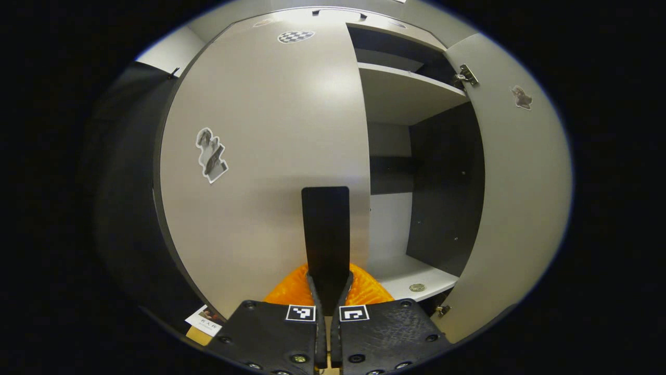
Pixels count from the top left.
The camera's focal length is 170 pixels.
Looking at this photo, what's the depth of pixel (x=399, y=119)? A rough figure will do. approx. 38 centimeters
Looking at this photo, what's the depth of pixel (x=448, y=271)? A rough figure will do. approx. 27 centimeters
Looking at this photo, what's the depth of pixel (x=338, y=225)? A rough figure will do. approx. 11 centimeters
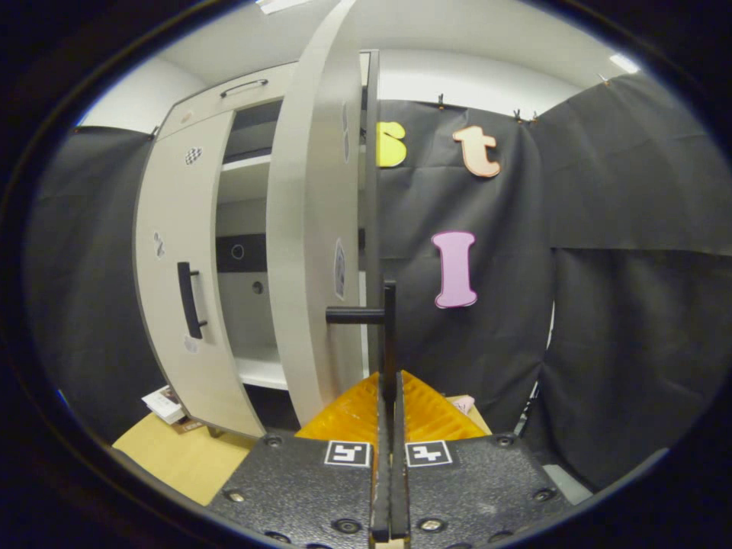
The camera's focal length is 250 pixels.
Looking at this photo, what's the depth of pixel (x=480, y=254)? A rough figure will do. approx. 23 centimeters
Looking at this photo, what's the depth of pixel (x=253, y=141)? A rough figure will do. approx. 14 centimeters
Looking at this photo, what's the depth of pixel (x=474, y=223)? A rough figure will do. approx. 23 centimeters
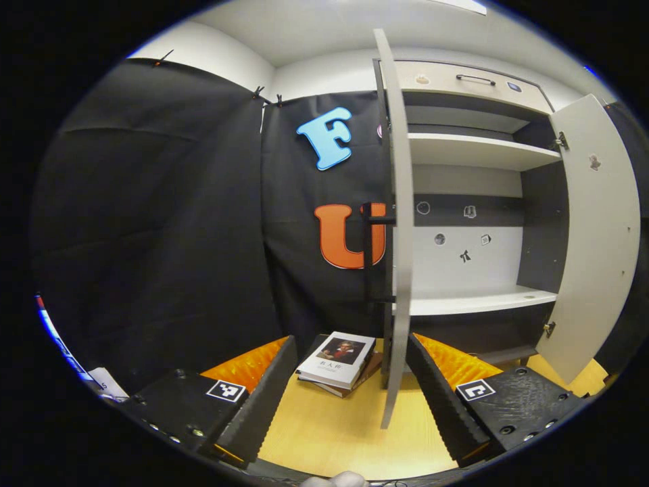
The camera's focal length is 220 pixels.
Looking at this photo, what's the depth of pixel (x=224, y=233)? A rough figure will do. approx. 73 centimeters
Looking at this photo, what's the depth of pixel (x=524, y=347)? A rough figure will do. approx. 39 centimeters
Looking at this photo, what's the depth of pixel (x=211, y=264)? A rough figure will do. approx. 68 centimeters
